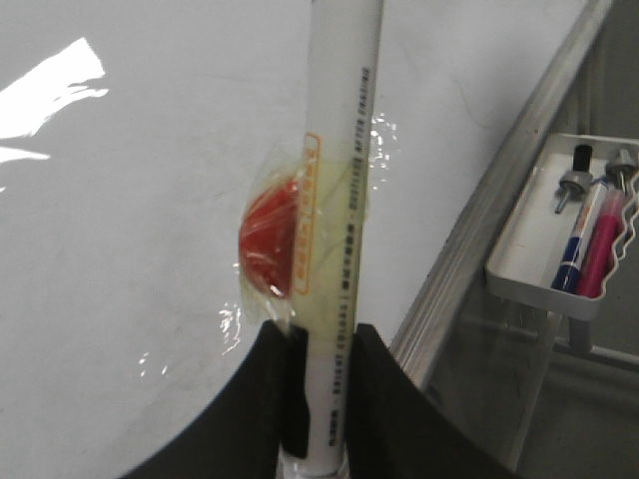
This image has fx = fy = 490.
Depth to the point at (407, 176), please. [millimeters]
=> ~244 millimeters.
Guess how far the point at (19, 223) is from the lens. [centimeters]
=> ~16.5 centimeters.
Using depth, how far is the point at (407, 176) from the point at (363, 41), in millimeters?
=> ~147 millimeters.
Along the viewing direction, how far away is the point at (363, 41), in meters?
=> ~0.102 meters.
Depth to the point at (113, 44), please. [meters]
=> ~0.202 meters.
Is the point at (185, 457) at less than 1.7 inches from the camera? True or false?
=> False.
